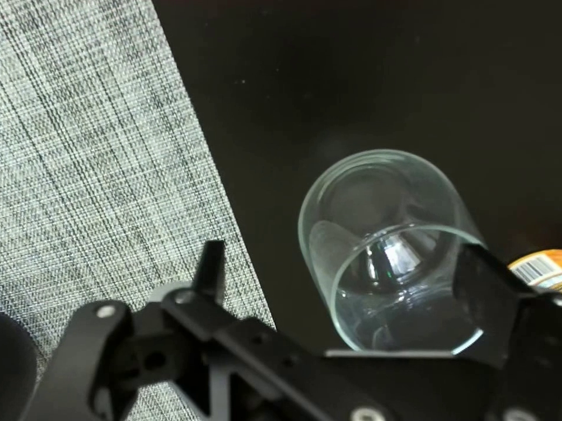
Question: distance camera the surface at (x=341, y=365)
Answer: 9.2 centimetres

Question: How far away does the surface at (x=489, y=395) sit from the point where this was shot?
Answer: 8.1 centimetres

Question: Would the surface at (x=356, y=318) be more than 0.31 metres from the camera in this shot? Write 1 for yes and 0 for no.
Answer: 0

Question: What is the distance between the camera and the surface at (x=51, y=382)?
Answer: 8.2 centimetres

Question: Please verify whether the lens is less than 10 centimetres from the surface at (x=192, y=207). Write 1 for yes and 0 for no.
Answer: 0

